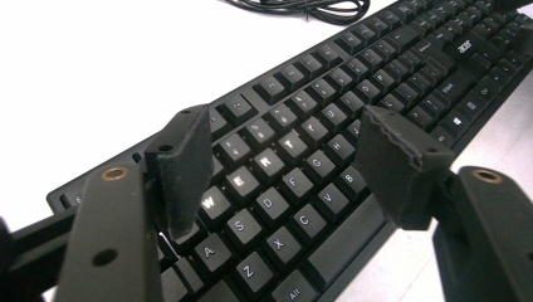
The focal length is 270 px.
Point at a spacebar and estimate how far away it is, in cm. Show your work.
Position in the image: (326, 263)
Endpoints: (334, 231), (358, 253)
Size in pixels = sqrt((358 - 334)^2 + (253 - 231)^2) = 33 px
Physical size ≈ 1.6 cm
Distance from the camera = focal length * physical size / size in pixels = 270 * 1.6 / 33 = 13.1 cm
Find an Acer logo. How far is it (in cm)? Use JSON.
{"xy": [465, 47], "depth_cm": 24.2}
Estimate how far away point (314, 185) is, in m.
0.153
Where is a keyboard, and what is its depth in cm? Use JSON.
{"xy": [291, 229], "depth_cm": 14.1}
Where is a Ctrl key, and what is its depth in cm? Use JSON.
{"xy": [294, 290], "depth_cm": 12.6}
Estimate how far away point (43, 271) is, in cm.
6.1
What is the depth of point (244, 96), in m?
0.178
